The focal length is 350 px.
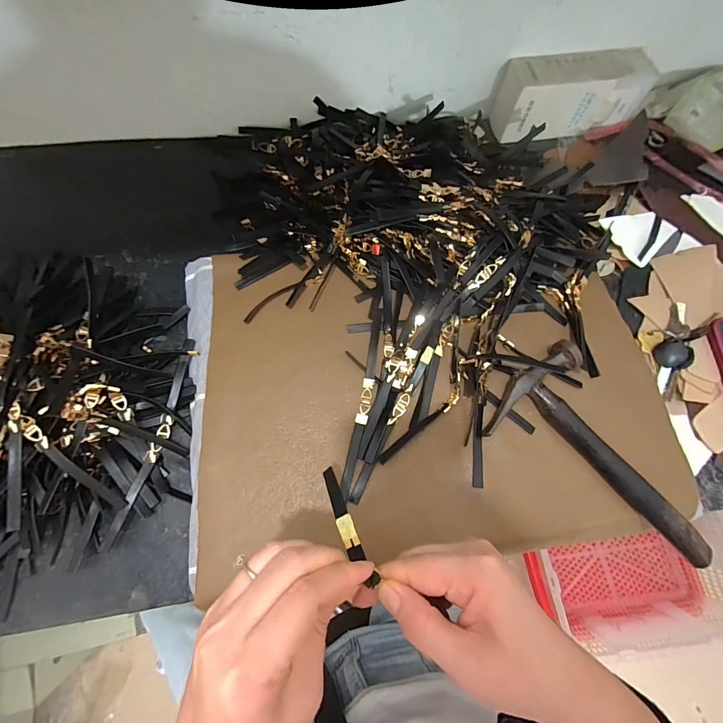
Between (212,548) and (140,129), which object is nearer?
(212,548)

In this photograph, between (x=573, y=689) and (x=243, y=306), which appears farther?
(x=243, y=306)

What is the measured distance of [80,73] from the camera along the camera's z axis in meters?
0.430

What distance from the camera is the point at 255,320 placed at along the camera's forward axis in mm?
399

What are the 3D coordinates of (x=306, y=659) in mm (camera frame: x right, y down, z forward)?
(-29, 157, 183)

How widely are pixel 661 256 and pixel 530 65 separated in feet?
1.071

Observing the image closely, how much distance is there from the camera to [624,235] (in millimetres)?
477

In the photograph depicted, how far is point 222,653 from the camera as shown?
159 mm

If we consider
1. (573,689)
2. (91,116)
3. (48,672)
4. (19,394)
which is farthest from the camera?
(48,672)

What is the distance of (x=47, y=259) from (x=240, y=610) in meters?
0.484

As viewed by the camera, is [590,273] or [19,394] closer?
[19,394]

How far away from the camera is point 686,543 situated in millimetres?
322

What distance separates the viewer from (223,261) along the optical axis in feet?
1.394

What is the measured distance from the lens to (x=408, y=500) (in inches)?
13.32

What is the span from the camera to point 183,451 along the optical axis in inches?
14.49

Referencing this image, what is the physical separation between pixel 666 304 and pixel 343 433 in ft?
1.444

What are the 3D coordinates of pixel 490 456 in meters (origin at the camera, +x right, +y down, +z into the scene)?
(0.134, 0.099, 0.359)

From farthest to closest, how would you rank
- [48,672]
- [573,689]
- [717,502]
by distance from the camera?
[48,672], [717,502], [573,689]

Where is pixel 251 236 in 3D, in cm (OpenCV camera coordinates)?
(-14.7, -16.6, 46.3)

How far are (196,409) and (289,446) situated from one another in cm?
10.9

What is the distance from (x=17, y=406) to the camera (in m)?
0.315

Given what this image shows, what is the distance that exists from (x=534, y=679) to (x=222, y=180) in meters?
0.588

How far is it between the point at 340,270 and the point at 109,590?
400mm
